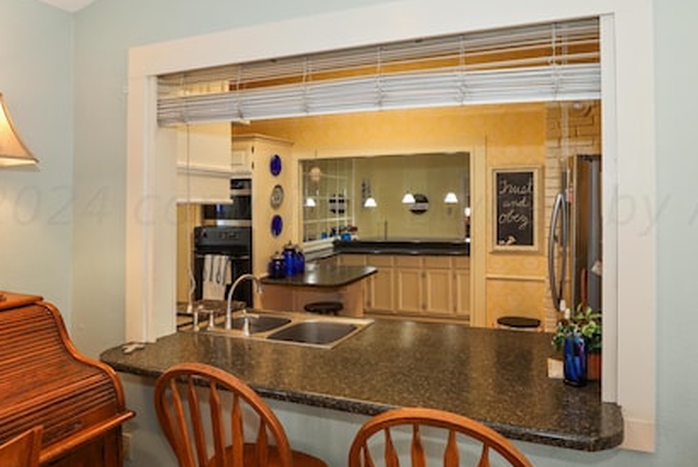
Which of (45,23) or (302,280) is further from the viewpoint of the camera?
(302,280)

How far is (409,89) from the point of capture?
166cm

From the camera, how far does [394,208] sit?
741 centimetres

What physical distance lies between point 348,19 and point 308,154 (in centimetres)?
358

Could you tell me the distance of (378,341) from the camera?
6.98ft

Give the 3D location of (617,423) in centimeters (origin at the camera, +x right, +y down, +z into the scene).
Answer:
(74, 52, 132)

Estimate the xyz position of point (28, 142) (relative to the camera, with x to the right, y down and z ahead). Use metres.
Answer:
(-1.41, -0.41, 2.13)

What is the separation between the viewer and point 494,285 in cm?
477

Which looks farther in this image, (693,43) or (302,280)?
(302,280)

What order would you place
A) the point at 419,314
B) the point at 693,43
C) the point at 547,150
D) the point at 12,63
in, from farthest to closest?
the point at 419,314, the point at 547,150, the point at 12,63, the point at 693,43

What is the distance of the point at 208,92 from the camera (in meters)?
2.19

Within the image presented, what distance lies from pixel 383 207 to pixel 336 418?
5.77m

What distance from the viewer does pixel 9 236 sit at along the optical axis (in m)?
2.07

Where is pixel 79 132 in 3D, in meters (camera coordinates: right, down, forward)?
(-1.27, -0.48, 2.26)

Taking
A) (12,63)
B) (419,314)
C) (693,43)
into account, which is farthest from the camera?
(419,314)

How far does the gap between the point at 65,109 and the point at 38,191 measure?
407mm

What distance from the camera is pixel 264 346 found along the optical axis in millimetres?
2066

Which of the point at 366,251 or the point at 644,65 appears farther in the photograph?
the point at 366,251

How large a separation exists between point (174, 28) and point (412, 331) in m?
1.73

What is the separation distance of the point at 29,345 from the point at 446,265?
4.71 metres

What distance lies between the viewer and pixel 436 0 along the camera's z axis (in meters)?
1.56

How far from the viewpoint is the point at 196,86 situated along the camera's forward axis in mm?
2111

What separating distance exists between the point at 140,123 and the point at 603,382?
6.66ft
